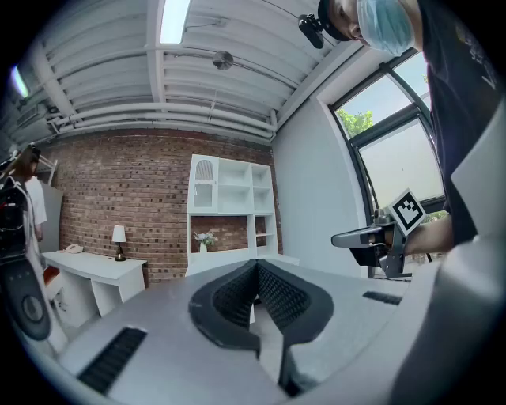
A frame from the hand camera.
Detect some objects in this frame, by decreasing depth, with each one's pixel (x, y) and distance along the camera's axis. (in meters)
1. flower bouquet: [205, 240], 1.184 m
2. white cabinet: [203, 193], 1.180 m
3. white desk: [199, 263], 1.094 m

